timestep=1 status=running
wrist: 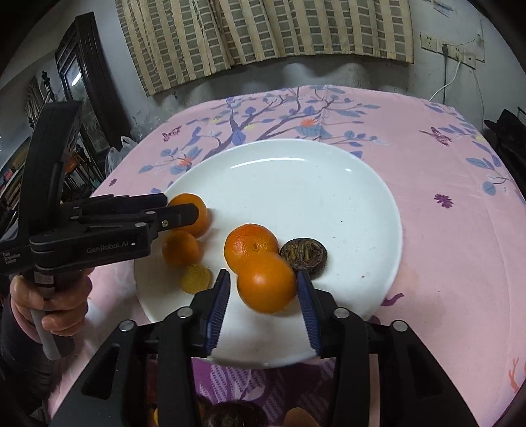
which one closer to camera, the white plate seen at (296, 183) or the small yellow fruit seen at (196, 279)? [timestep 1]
the small yellow fruit
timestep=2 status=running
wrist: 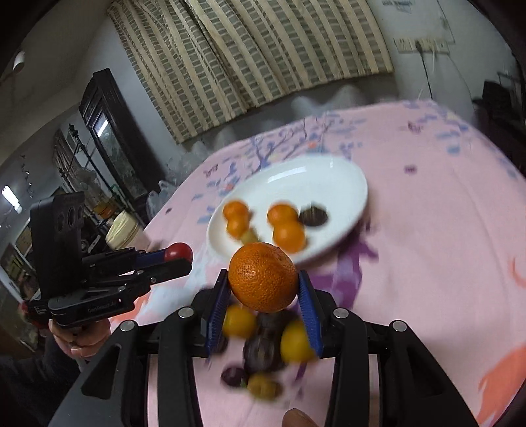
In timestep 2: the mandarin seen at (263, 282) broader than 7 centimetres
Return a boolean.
false
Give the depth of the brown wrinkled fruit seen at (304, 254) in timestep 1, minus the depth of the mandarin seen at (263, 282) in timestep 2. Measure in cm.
4.6 centimetres
